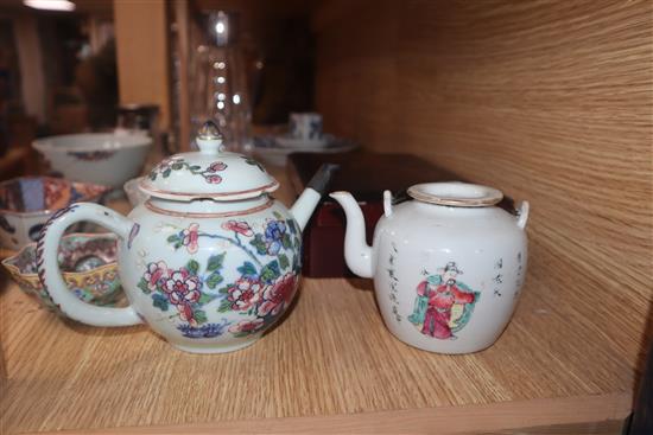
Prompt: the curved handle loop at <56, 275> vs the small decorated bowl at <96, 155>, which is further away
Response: The small decorated bowl.

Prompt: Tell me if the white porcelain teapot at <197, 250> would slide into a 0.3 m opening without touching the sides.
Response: Yes.

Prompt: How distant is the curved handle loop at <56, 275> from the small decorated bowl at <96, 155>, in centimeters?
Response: 39.5 cm.

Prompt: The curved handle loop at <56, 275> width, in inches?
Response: 2.6 in.

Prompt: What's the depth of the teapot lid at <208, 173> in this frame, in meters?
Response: 0.594 m.

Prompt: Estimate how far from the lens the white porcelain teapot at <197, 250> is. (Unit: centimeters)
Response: 57.8 cm.

